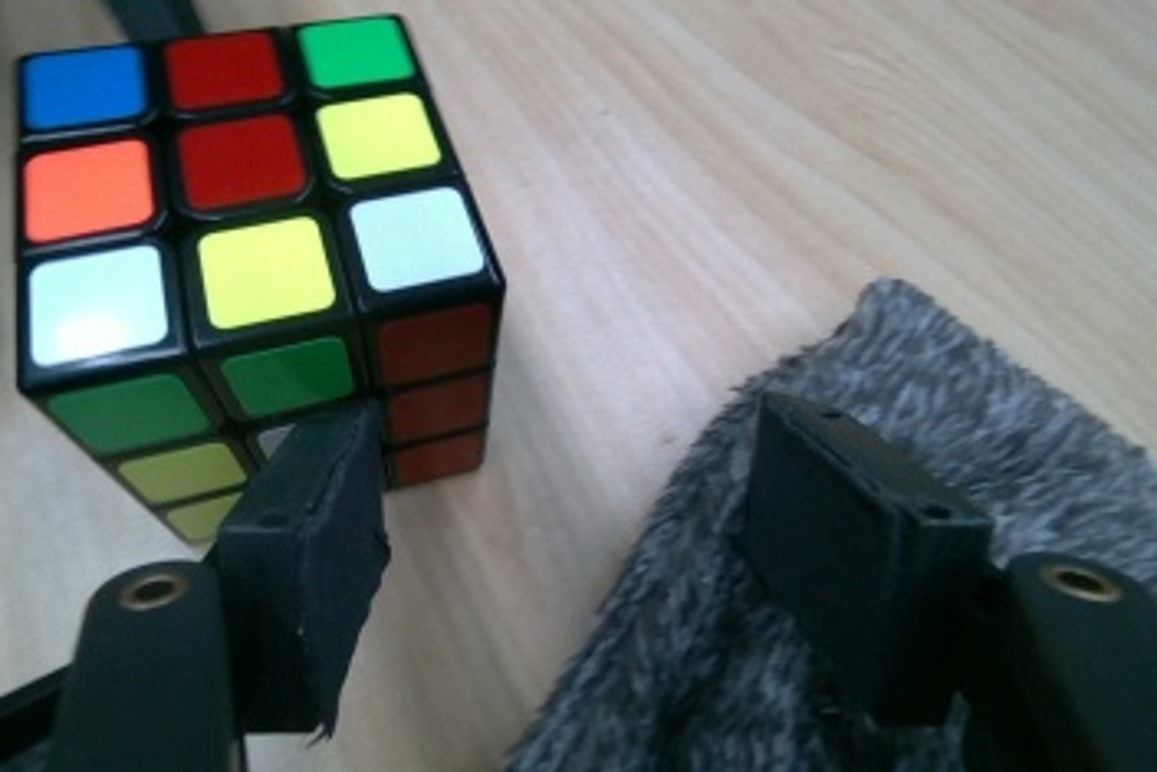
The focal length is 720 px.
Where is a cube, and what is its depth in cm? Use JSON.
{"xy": [261, 280], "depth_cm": 7.5}
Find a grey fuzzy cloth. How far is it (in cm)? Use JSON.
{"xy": [688, 704], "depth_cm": 10.0}
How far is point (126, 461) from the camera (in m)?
0.08
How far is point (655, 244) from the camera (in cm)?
16.6
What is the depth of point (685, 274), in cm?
16.2
